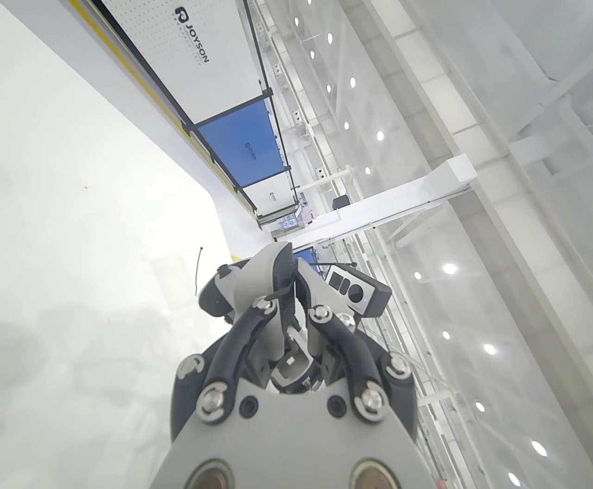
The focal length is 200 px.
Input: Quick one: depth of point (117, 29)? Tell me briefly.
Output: Looks like 1.17m.
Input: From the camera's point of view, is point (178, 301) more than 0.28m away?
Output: Yes.
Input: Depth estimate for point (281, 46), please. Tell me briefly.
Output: Approximately 4.74m.
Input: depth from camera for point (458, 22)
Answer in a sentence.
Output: Point (458, 22) sits about 2.80m away.
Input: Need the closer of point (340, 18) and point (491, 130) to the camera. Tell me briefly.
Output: Point (491, 130), it seems.
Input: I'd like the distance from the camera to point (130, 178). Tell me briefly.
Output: Approximately 0.34m.
